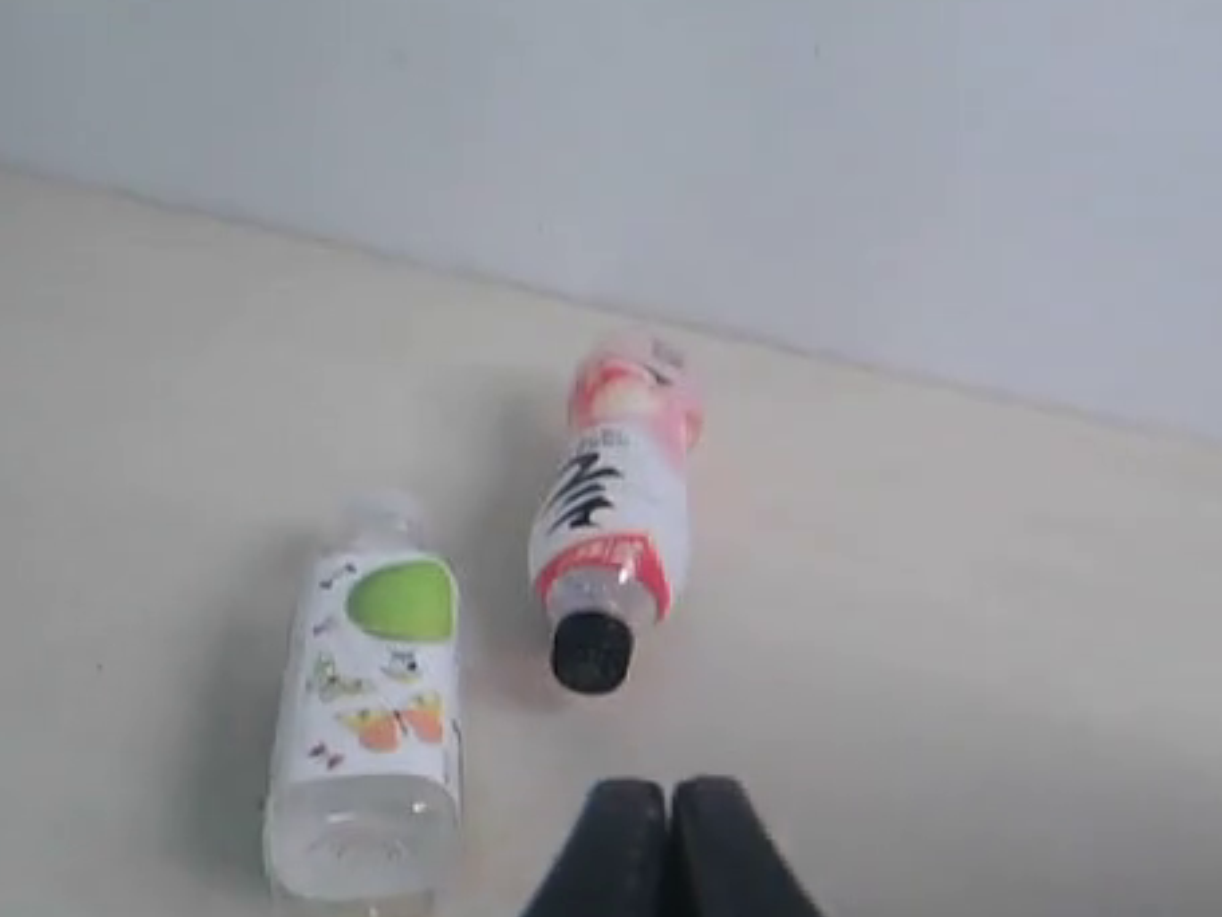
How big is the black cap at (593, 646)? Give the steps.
True span: about 3.0 cm
Endpoints: (593, 612), (593, 693)
Span in pixels = 693 - 612 = 81 px
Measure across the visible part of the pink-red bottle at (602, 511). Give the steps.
True span: about 6.1 cm
Endpoints: (547, 496), (689, 535)
Span in pixels = sqrt((689 - 547)^2 + (535 - 496)^2) = 147 px
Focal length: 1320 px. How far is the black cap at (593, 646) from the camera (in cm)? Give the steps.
Depth = focal length * true span / span in pixels = 1320 * 3.0 / 81 = 48.9 cm
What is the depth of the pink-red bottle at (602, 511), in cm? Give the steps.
Depth = focal length * true span / span in pixels = 1320 * 6.1 / 147 = 54.8 cm
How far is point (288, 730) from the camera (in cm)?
44.3
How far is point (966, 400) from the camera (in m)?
0.716
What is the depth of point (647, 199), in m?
0.721
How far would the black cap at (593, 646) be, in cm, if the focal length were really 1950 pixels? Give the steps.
Depth = focal length * true span / span in pixels = 1950 * 3.0 / 81 = 72.2 cm
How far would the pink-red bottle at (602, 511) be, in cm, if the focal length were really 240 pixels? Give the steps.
Depth = focal length * true span / span in pixels = 240 * 6.1 / 147 = 10.0 cm
